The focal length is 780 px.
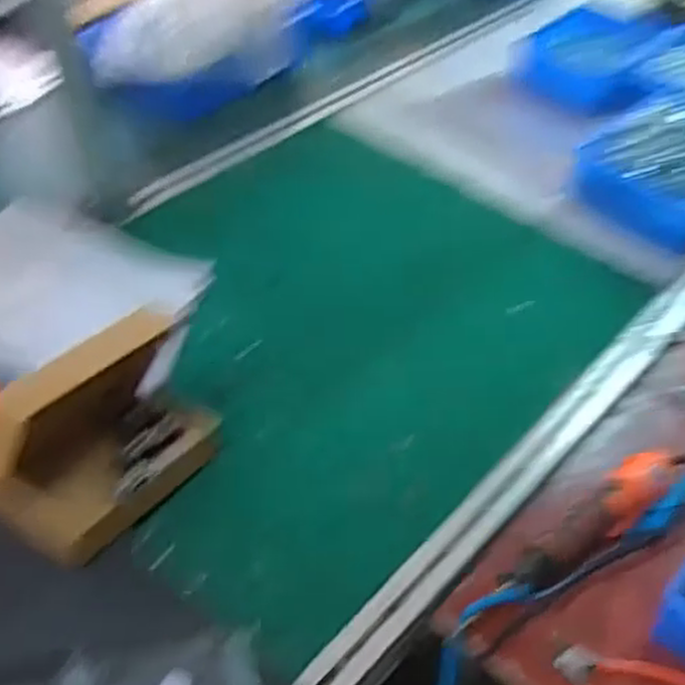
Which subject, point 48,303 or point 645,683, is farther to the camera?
point 48,303

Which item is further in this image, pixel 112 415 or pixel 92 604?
pixel 112 415

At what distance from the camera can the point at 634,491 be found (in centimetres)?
75.0

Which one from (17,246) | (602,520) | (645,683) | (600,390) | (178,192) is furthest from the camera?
(178,192)

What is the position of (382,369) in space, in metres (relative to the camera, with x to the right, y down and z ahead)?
(0.060, 0.042, 1.138)

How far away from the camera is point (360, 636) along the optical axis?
0.659 m

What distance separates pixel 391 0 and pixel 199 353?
95.2cm

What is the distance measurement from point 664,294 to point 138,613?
73.6 cm

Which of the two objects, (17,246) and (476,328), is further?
(476,328)

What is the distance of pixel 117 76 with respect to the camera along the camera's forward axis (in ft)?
3.653

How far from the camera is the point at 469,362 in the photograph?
114.8 cm

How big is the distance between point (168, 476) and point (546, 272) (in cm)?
65.9

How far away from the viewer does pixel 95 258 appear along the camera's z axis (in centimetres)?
101.1

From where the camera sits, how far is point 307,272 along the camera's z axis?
1129 mm

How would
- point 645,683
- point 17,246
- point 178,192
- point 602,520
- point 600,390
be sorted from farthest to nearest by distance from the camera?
point 178,192, point 17,246, point 600,390, point 602,520, point 645,683

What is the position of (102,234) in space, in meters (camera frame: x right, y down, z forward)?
(-0.297, -0.130, 1.016)

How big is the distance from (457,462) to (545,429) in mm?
318

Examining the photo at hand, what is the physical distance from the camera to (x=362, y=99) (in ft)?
4.470

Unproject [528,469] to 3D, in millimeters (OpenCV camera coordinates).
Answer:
(195, 133, 795)

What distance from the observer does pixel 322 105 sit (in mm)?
1350

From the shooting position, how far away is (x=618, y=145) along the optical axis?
42.48 inches

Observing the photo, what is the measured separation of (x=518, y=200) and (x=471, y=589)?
0.634 metres

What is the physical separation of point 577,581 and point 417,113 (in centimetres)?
86.4
